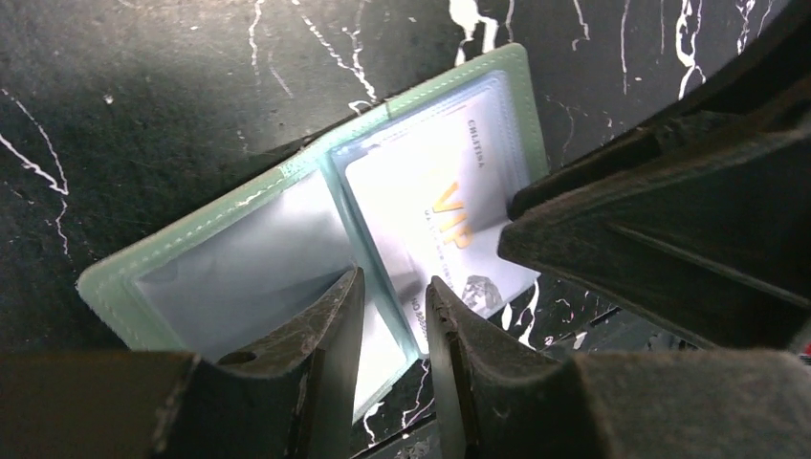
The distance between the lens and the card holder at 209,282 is 127 mm.
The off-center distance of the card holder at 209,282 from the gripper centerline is 56 mm to the left.
